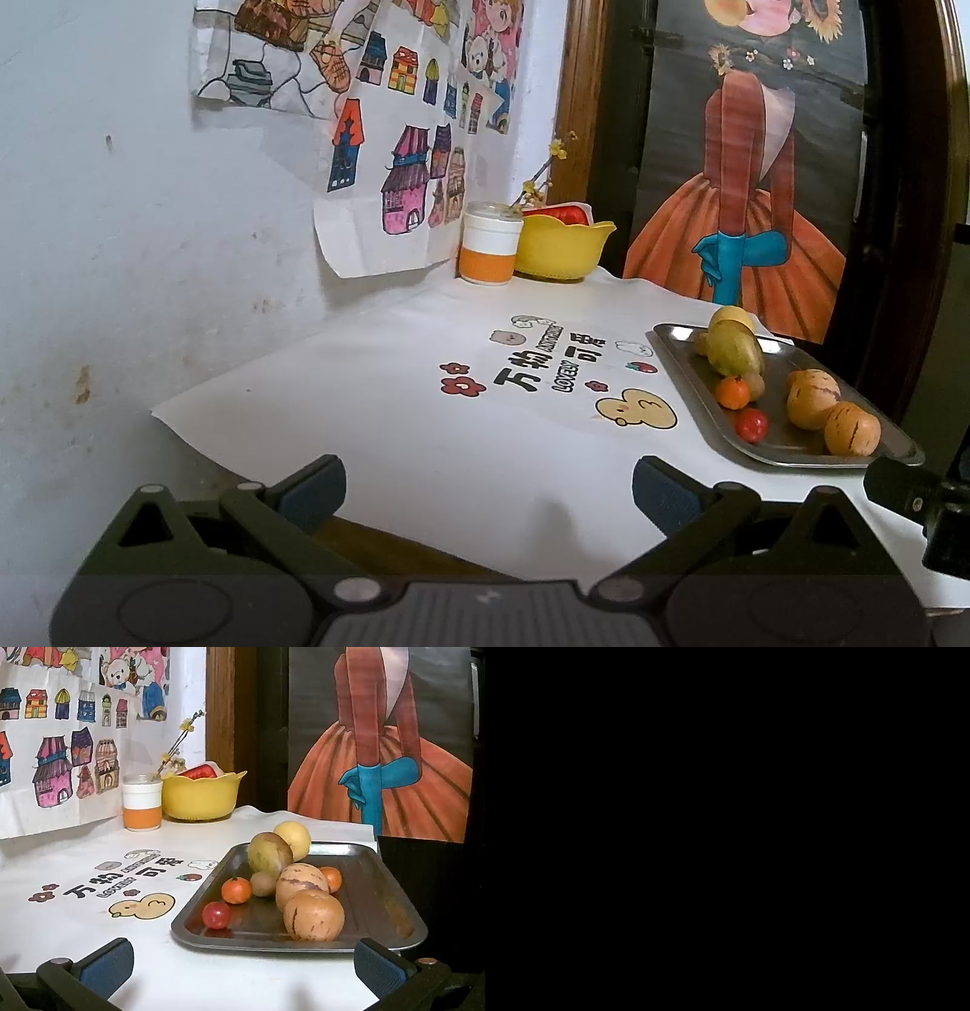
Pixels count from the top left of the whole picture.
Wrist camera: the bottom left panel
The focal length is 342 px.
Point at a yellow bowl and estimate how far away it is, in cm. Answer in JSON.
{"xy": [205, 795], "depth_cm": 68.8}
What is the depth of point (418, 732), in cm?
88.6
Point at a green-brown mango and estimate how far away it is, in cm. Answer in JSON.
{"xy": [270, 855], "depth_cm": 37.9}
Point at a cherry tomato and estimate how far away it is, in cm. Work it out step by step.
Pixel: (216, 914)
Edges: (200, 915), (231, 915)
Apparent size = 231 - 200 = 31 px
Physical size ≈ 2.5 cm
Depth = focal length × physical size / apparent size = 342 × 2.5 / 31 = 27.6 cm
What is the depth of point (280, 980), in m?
0.219
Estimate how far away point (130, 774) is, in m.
0.663
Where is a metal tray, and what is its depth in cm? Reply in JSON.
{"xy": [382, 904], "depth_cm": 31.8}
